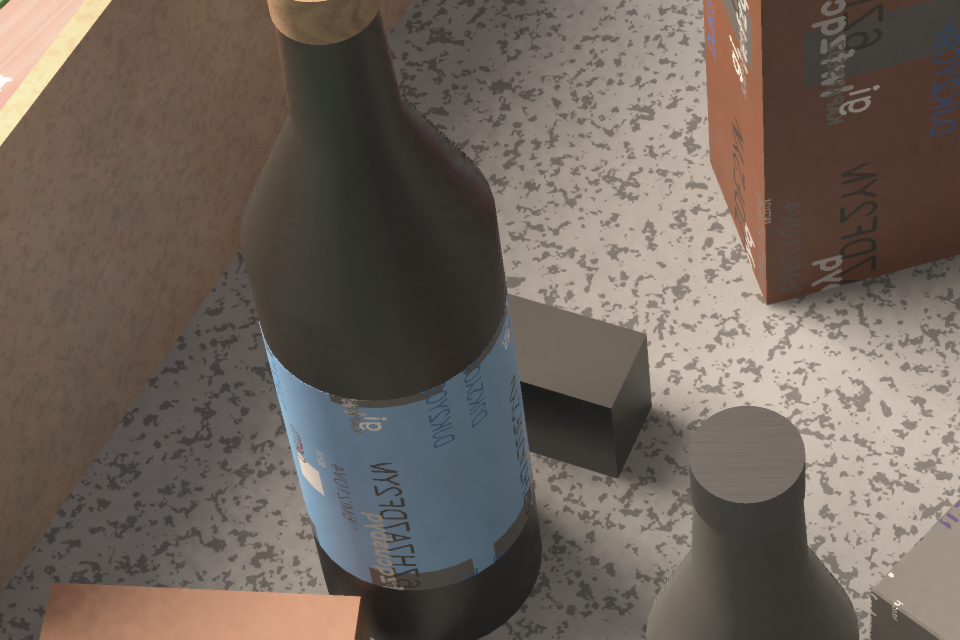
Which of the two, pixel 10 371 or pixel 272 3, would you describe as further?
pixel 10 371

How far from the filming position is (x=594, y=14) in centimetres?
117.5

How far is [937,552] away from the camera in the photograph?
93.5 cm

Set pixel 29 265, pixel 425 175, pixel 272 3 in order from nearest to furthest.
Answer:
pixel 272 3
pixel 425 175
pixel 29 265

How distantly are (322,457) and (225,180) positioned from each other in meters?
0.189

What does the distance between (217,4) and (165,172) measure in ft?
0.200

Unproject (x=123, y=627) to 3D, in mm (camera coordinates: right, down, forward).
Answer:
(-118, 101, 994)

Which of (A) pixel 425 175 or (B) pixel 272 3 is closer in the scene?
(B) pixel 272 3

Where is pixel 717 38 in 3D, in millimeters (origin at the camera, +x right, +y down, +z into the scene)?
(82, -98, 1044)

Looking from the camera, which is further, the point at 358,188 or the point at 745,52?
the point at 745,52

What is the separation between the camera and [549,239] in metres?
1.112

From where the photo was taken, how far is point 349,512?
3.123 ft

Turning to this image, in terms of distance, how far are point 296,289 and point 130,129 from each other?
0.170 meters

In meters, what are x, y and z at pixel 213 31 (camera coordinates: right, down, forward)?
(-0.092, -0.100, 1.042)

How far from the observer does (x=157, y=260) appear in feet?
3.490

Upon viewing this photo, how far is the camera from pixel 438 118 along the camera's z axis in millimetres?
1151

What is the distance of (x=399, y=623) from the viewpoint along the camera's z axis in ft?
3.288

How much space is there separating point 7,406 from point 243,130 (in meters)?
0.150

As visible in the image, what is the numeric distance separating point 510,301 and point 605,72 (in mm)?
149

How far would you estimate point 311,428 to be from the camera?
0.921 m

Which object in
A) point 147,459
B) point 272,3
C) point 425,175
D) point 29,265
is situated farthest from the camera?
point 147,459

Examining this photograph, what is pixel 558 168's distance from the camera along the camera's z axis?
1.131 m

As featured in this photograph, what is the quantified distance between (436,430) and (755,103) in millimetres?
176
